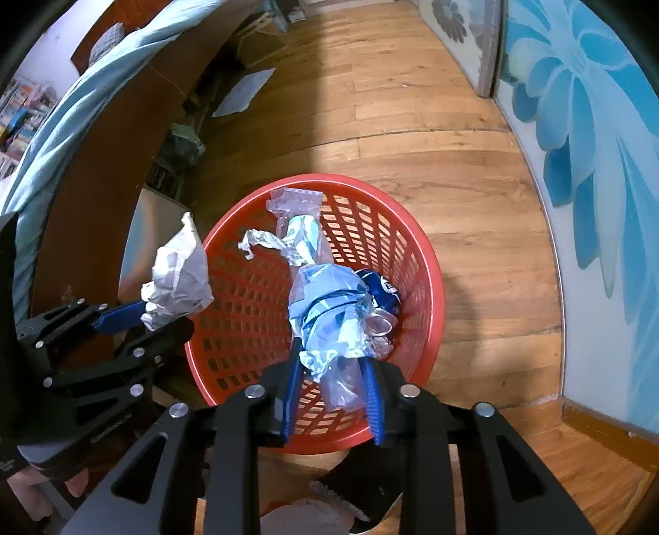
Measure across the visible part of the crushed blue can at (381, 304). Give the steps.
Actual span: about 10.0 cm
Edges: (375, 271), (387, 334)
Span in the image = sqrt((387 - 375)^2 + (334 - 271)^2) = 64 px
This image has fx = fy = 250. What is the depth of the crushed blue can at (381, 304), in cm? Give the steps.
Distance from the camera = focal length * actual span / span in the image = 250 * 10.0 / 64 = 39.1 cm
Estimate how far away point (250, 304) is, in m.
0.354
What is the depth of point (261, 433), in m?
0.064
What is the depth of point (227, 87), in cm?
77.7
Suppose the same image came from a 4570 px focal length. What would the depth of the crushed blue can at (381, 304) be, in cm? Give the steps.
Distance from the camera = focal length * actual span / span in the image = 4570 * 10.0 / 64 = 714.1 cm
